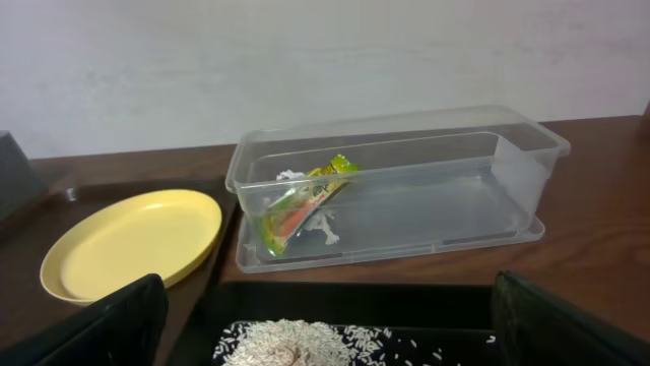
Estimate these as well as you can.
Projected onto the approach axis, the distance from the fingertips to the snack wrapper comes to 21.9 centimeters.
The gap between the jaw tips and the plate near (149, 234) is about 37.0 centimeters.
In the photo, the snack wrapper is found to the left of the gripper.
